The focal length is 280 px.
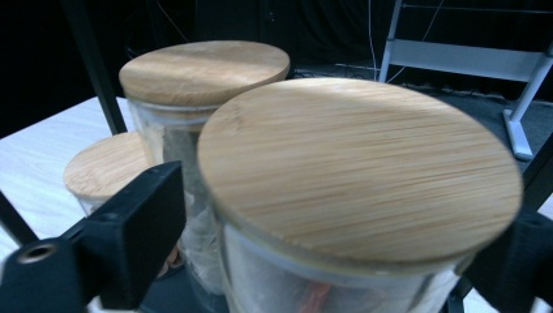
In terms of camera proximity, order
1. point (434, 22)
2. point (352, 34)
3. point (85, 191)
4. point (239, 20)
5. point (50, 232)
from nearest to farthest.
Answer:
point (85, 191) < point (50, 232) < point (239, 20) < point (434, 22) < point (352, 34)

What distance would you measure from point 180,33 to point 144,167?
148.5 centimetres

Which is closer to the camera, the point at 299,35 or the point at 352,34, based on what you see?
the point at 352,34

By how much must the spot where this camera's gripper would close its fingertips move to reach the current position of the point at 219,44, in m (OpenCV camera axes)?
(-0.036, -0.061, 0.025)

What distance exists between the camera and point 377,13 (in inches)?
66.24

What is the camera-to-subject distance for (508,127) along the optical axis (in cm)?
152.1

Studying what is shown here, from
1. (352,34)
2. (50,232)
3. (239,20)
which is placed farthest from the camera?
(352,34)

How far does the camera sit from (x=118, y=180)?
0.156 meters

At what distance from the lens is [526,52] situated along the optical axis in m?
1.431

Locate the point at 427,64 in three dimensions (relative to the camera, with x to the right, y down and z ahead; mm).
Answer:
(872, -530, 1628)

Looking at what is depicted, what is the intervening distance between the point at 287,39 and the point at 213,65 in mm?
1696

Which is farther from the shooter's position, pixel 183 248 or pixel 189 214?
pixel 183 248

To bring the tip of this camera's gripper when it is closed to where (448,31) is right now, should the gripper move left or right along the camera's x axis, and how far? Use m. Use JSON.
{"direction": "right", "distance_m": 0.964}

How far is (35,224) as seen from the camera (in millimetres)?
267

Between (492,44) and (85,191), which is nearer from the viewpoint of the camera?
(85,191)

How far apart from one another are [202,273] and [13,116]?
1285 millimetres

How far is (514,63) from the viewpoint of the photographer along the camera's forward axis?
4.822 feet

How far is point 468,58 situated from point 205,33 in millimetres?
1439

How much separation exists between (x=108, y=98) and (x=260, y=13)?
4.476ft

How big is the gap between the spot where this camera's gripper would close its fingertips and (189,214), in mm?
59

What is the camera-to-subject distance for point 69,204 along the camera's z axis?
28.9 centimetres

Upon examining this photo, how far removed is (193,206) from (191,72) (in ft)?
0.199

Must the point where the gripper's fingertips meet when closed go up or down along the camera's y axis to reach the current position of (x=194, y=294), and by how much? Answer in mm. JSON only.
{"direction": "down", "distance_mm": 88}

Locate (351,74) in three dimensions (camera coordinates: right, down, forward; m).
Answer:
(0.537, -0.579, 2.017)

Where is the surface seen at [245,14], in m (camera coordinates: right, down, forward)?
(-0.153, -0.716, 1.431)

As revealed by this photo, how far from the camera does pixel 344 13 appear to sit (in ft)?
5.936

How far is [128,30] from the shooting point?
4.616ft
